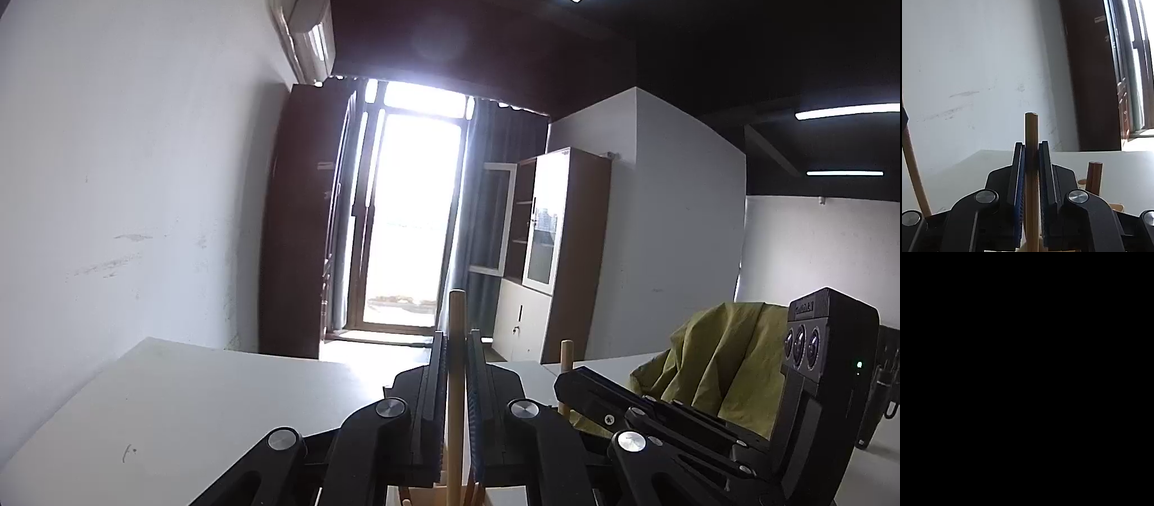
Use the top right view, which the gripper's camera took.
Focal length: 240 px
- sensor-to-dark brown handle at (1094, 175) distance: 20 centimetres
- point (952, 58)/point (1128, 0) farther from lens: Point (1128, 0)
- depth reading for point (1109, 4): 204 centimetres
